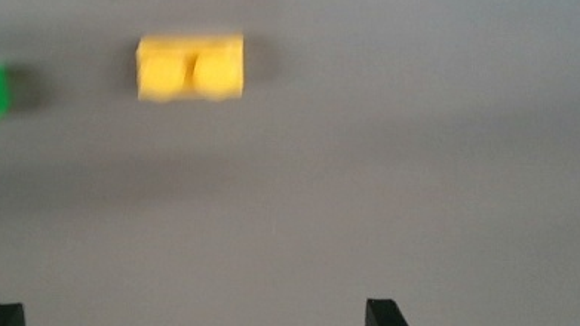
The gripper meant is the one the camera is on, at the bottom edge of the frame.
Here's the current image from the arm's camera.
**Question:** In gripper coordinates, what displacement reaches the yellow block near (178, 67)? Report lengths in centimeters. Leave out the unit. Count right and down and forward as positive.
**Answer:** [-2.3, -6.3, 17.9]

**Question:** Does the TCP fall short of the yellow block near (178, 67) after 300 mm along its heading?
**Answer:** no

